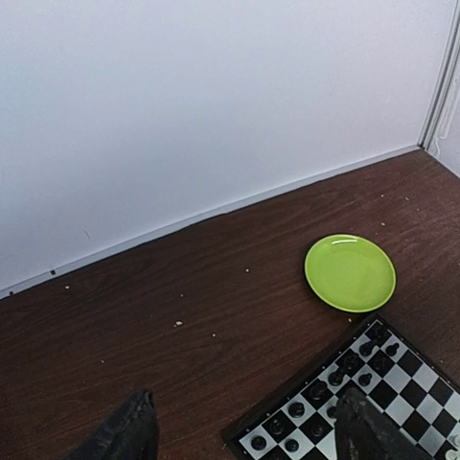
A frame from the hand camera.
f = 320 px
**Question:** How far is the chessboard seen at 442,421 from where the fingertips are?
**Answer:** Approximately 39.4 centimeters

